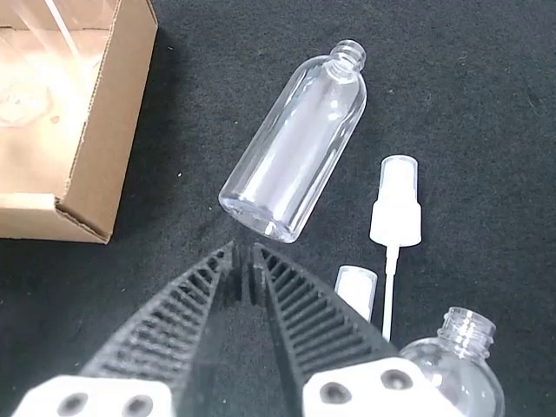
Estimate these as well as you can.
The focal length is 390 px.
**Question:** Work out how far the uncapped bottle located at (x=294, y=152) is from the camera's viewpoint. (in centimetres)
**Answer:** ~19.1 centimetres

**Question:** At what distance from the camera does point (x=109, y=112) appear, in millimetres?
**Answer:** ~207 millimetres

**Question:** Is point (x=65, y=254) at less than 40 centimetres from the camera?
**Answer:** Yes

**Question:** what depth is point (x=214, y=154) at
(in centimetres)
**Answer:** ~23.0 centimetres

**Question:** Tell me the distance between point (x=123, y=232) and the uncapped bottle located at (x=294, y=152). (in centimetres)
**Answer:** ~10.3 centimetres

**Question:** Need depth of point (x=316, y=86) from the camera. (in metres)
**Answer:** ~0.206 metres

